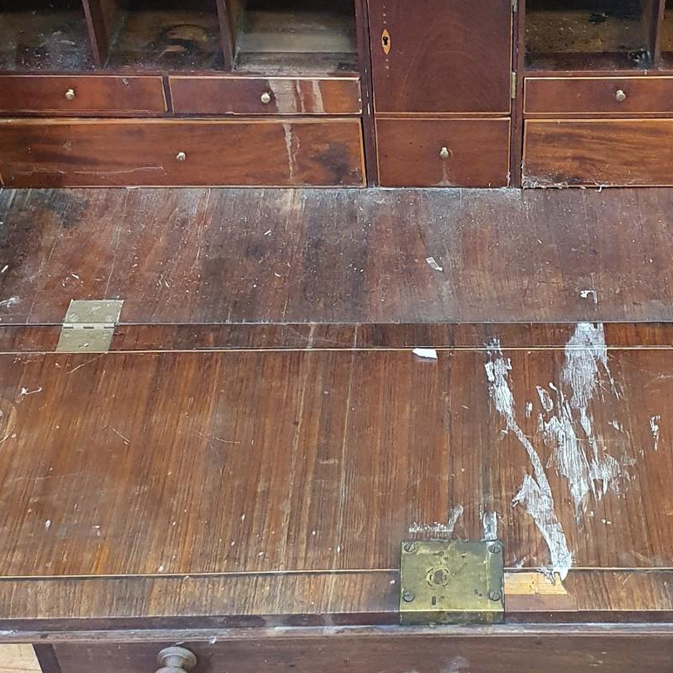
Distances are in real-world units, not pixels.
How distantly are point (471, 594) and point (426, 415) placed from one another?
0.28 metres

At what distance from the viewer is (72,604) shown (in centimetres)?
144

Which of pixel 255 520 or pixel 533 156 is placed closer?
pixel 255 520

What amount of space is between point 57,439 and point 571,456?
0.67 metres

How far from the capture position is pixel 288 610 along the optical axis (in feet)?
4.61

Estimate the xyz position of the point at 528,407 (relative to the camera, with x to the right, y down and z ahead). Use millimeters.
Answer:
(256, 95, 1582)

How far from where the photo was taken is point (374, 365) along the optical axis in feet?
5.44

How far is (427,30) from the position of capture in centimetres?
175

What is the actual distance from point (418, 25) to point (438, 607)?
850 millimetres

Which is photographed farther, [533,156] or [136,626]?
[533,156]

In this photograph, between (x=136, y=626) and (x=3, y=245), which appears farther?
(x=3, y=245)

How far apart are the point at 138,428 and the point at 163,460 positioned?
0.23ft

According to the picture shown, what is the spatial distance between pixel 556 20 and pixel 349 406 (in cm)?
74

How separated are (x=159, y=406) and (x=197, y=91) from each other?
1.68 ft

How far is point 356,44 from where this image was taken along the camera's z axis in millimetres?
1810

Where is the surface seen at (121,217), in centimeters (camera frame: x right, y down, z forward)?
(-33, -18, 191)

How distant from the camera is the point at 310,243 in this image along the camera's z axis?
1.84 metres

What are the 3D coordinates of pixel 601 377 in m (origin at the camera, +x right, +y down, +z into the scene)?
(0.36, 0.06, 1.61)

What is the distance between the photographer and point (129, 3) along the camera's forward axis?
6.51ft

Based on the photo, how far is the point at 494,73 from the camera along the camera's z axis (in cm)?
179

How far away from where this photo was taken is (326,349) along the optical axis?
169 cm
